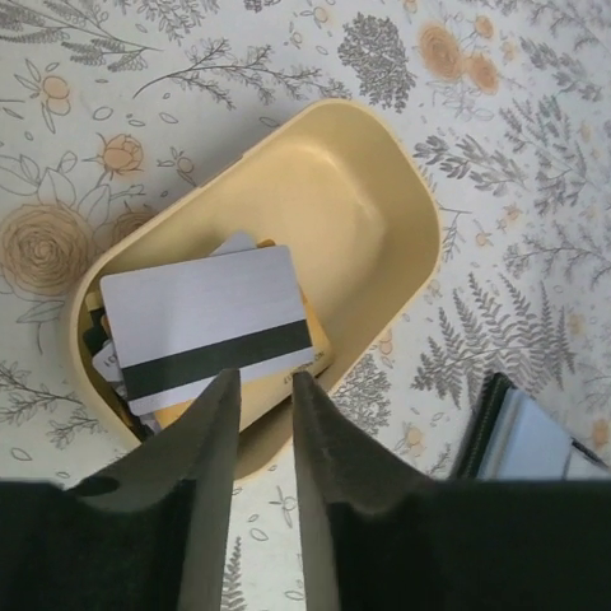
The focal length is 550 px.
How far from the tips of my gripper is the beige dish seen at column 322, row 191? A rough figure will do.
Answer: 164 mm.
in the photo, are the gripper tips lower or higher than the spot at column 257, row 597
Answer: Higher.
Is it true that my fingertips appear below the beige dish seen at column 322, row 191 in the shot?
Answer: Yes.
